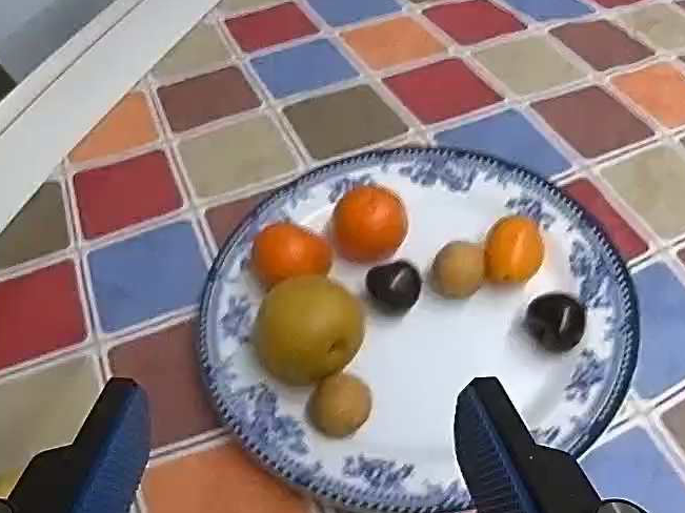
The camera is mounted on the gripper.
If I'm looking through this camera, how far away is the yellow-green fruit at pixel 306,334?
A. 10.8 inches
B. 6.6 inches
A
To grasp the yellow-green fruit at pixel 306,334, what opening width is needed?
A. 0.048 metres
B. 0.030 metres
A
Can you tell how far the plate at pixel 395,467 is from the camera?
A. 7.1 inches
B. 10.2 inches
B
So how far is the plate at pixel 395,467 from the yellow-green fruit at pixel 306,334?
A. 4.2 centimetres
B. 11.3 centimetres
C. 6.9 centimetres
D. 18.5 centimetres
C
